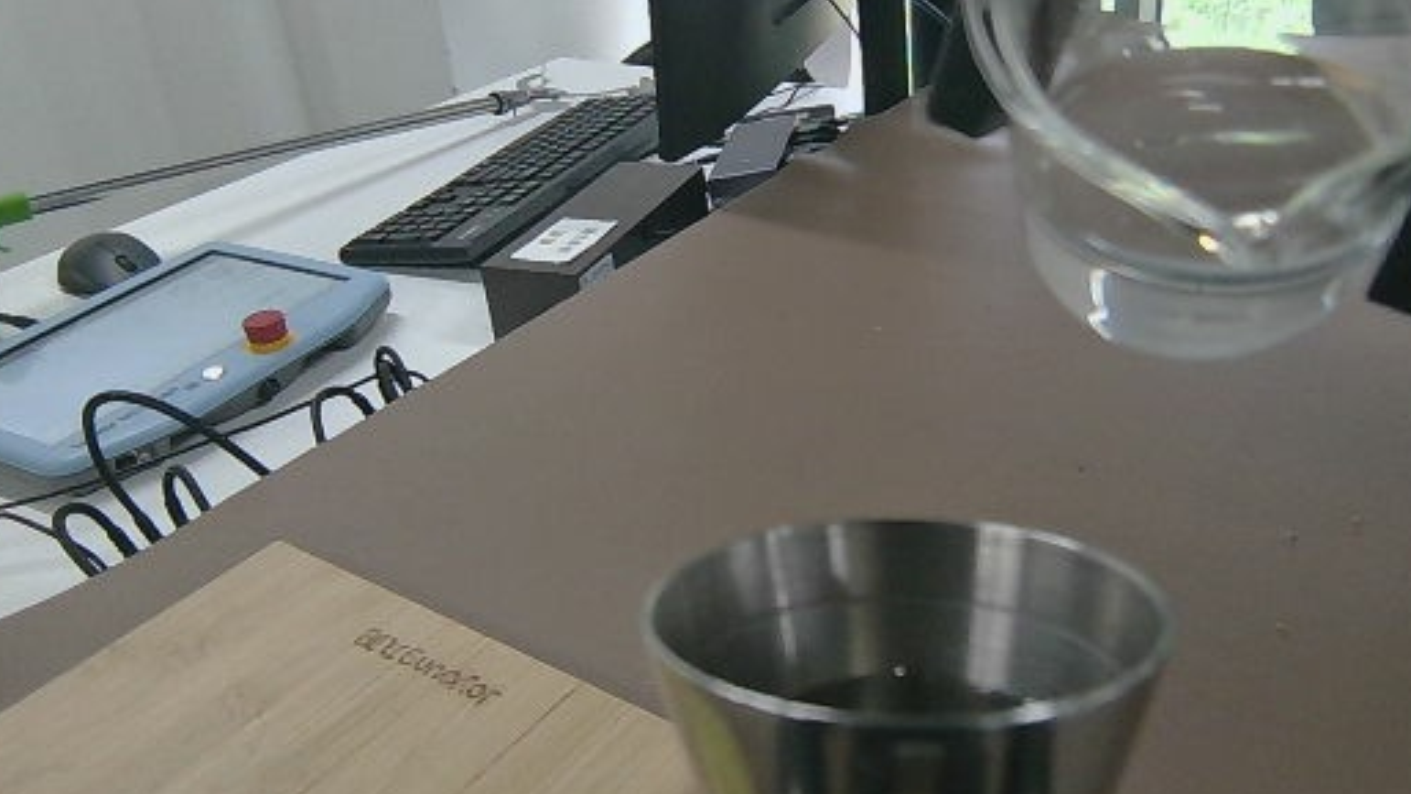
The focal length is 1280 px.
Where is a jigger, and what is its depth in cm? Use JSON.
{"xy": [868, 726], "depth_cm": 17.6}
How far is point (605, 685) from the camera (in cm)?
47.1
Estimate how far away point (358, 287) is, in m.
0.982
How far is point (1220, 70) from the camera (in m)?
0.121
